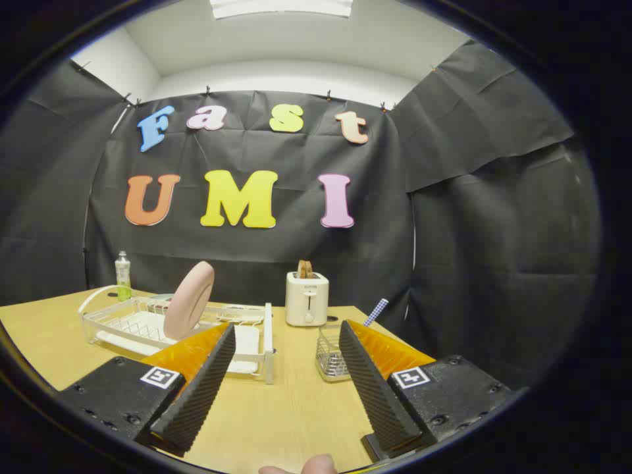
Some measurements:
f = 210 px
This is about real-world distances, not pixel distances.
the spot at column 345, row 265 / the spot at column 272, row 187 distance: 0.54 m
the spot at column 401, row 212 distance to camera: 1.03 m
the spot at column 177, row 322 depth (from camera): 0.29 m
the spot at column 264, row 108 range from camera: 0.98 m
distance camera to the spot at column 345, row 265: 0.99 m
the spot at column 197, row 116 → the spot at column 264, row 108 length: 0.39 m
